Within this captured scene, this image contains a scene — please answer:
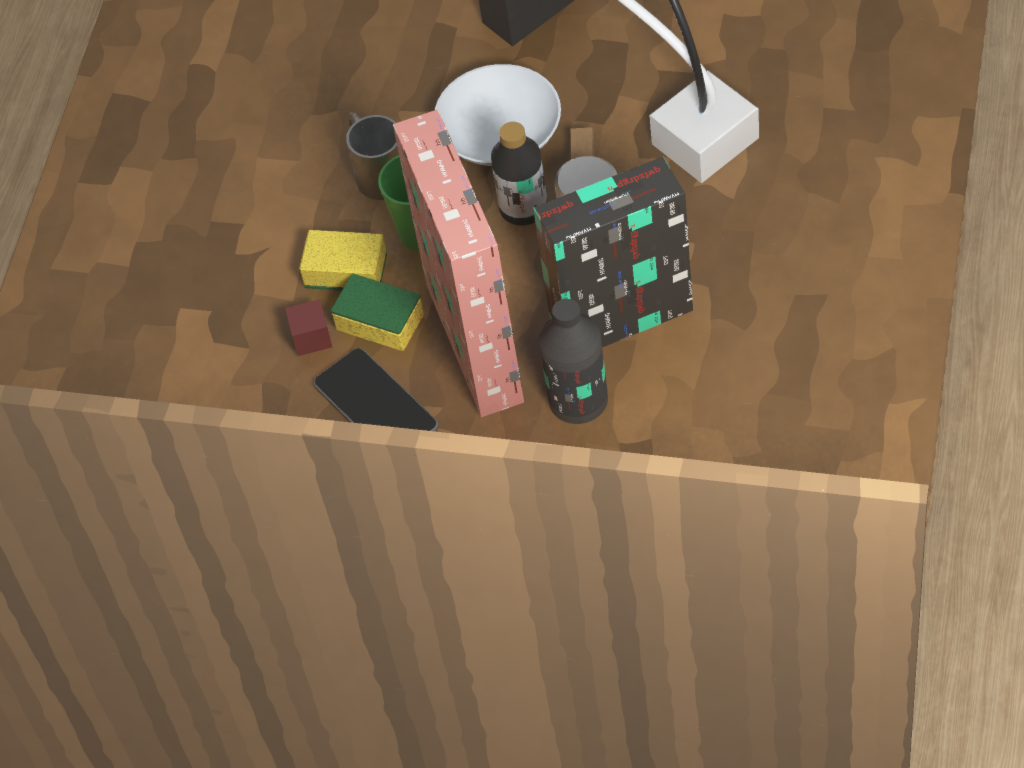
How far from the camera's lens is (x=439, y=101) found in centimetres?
323.4

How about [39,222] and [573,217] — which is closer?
[573,217]

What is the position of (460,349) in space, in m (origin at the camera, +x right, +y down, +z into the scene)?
(-0.059, -0.039, 2.987)

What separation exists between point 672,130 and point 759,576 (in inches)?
31.53

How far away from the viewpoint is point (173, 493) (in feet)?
8.516

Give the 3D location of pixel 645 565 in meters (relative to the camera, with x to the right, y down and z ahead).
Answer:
(0.129, 0.175, 2.539)

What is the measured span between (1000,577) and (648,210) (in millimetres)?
1219

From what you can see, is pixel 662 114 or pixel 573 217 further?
pixel 662 114

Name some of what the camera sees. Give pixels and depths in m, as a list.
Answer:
- bottle [573,364]: 2.901 m
- box [460,262]: 2.775 m

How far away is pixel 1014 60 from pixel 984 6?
113.3 cm

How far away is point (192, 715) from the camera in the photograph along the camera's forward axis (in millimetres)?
3035

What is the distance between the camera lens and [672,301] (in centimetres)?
304.0

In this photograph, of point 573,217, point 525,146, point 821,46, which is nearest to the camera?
point 573,217

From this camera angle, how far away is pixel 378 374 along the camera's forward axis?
10.025 feet

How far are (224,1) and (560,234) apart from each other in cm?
76.8

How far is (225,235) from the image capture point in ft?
10.504

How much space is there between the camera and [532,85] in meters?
3.253

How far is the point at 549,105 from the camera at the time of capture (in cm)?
323.5
